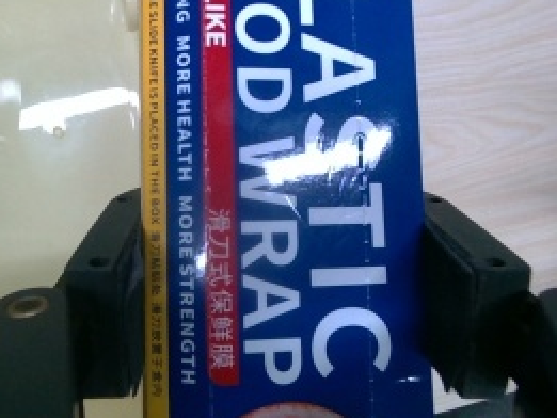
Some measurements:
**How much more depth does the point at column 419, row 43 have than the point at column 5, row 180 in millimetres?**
About 87 mm

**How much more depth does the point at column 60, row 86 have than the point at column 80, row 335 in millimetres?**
About 255 mm

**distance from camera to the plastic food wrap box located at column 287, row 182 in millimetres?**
About 88 mm

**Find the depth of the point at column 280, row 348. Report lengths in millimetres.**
About 84 mm

